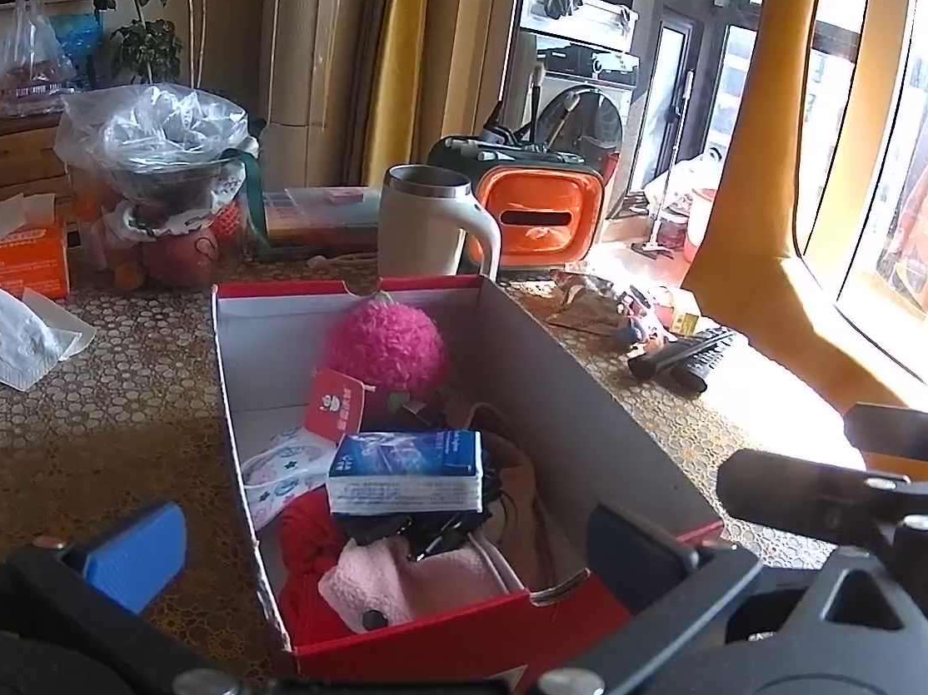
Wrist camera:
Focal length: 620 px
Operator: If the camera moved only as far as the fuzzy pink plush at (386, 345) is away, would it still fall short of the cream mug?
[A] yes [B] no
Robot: A
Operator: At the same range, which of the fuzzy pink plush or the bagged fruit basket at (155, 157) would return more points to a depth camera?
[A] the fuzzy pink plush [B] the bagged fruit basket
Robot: B
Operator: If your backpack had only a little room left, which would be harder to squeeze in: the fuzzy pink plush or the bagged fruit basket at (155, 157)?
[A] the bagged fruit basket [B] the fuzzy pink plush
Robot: A
